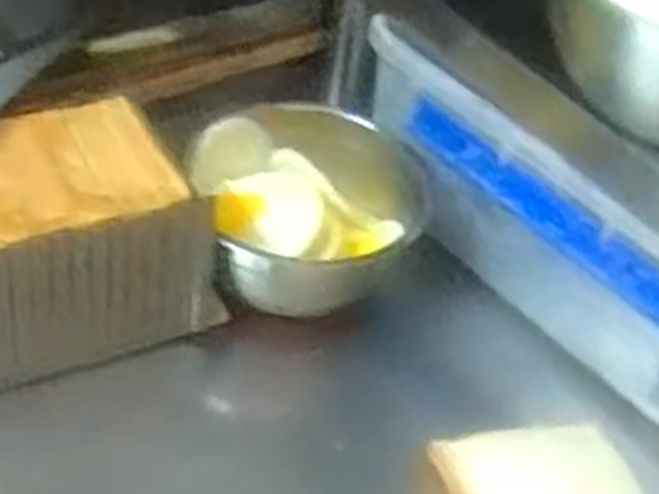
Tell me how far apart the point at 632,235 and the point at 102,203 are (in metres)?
0.324

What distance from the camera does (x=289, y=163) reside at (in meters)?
0.838

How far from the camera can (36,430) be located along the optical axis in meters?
0.745

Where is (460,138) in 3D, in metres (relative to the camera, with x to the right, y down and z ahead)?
(0.092, -0.077, 0.825)

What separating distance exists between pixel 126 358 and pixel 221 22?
0.912 ft

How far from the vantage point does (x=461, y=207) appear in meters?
0.853

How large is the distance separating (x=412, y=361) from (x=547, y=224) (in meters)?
0.137

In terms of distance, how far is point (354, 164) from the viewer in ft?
2.783

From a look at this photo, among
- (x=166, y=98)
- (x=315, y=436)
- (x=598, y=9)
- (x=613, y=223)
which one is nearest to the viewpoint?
(x=598, y=9)

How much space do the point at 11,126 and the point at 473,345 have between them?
351 mm

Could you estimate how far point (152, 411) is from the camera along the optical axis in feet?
2.562

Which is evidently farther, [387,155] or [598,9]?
[387,155]

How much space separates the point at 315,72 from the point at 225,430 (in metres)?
0.336

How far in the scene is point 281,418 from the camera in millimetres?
798

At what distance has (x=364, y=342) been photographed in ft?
2.708

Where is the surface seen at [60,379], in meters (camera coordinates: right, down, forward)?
(-0.176, 0.087, 0.765)

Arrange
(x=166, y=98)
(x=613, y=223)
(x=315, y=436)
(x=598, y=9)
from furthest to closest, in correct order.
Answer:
(x=166, y=98), (x=315, y=436), (x=613, y=223), (x=598, y=9)

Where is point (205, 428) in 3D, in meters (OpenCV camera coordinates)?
(-0.084, 0.122, 0.787)

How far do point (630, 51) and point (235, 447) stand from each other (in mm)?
363

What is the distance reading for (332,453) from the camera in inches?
31.33

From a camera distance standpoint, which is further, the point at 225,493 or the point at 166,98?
the point at 166,98

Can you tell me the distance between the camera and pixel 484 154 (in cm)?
79.9
